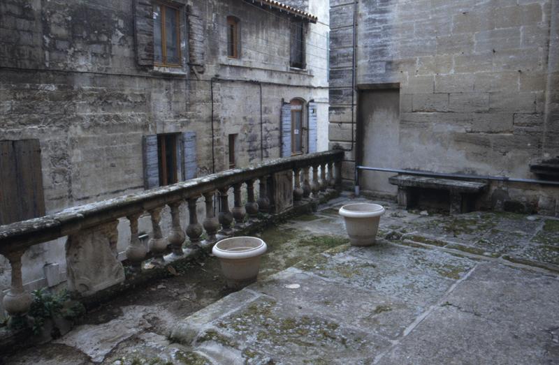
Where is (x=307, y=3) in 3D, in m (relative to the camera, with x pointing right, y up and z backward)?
(1.15, 7.26, -18.55)

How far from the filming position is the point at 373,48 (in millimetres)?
7164

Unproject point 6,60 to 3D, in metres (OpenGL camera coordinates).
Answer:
(-5.07, 2.27, -8.48)

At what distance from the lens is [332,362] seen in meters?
2.68

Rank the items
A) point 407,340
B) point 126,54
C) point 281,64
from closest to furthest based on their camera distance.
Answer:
1. point 407,340
2. point 126,54
3. point 281,64

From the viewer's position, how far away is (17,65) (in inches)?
340

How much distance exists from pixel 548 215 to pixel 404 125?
232 centimetres

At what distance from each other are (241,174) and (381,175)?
3.14 meters

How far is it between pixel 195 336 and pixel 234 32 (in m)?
12.8

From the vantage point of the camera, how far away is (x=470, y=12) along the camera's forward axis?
20.2 ft

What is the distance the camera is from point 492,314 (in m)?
3.25

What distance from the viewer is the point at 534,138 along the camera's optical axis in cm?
590

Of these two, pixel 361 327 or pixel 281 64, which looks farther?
pixel 281 64

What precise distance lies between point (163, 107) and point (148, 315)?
356 inches

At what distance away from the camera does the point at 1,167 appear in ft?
27.8

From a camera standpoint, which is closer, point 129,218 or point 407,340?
point 407,340

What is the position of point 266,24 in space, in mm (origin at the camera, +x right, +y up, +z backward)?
(-440, 5394, -15539)

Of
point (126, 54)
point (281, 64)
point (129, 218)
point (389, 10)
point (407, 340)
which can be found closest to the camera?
point (407, 340)

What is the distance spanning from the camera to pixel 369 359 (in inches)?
107

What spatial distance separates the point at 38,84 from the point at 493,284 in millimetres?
8816

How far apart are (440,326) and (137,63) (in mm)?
9840

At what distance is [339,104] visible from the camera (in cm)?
761

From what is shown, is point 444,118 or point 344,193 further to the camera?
point 344,193
